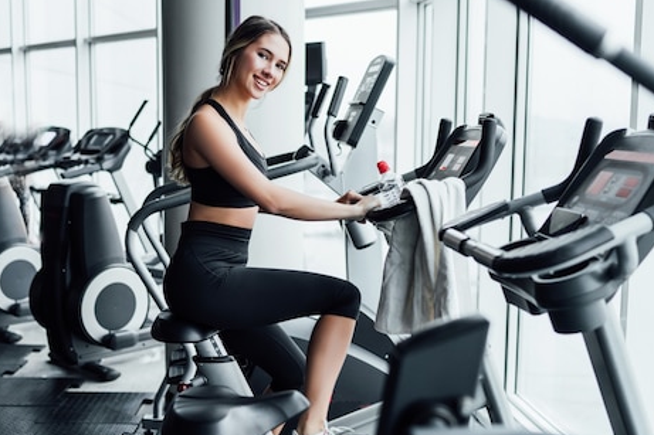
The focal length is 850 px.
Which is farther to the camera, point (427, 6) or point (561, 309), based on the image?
point (427, 6)

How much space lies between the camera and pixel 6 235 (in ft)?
15.8

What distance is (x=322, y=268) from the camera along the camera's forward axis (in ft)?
20.2

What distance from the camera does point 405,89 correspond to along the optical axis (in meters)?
4.89

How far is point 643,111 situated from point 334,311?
100 cm

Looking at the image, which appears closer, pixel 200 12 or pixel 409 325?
pixel 409 325

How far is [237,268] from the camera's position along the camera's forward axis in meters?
2.20

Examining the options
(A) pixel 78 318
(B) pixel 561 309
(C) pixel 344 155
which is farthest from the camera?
(A) pixel 78 318

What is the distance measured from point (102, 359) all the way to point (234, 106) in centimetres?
237

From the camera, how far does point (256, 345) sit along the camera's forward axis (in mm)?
2447

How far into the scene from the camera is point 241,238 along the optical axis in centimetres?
230

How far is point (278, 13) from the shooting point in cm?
335

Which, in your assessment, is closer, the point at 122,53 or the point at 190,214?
the point at 190,214

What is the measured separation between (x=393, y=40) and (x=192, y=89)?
1.79 metres

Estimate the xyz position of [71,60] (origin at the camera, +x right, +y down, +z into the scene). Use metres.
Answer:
(-2.47, -1.53, 8.16)

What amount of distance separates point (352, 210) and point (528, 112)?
1761 mm

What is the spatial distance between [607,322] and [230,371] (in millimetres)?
1070

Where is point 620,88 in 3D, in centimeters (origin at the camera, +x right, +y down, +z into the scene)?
(91, -40, 268)

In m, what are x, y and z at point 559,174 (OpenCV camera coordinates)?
(0.97, -0.18, 3.59)

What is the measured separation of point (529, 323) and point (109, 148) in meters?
2.75

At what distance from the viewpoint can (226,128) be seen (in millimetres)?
2222

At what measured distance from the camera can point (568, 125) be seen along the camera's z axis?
3.37 meters

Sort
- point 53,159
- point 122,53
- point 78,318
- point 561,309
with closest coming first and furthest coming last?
point 561,309 < point 78,318 < point 53,159 < point 122,53
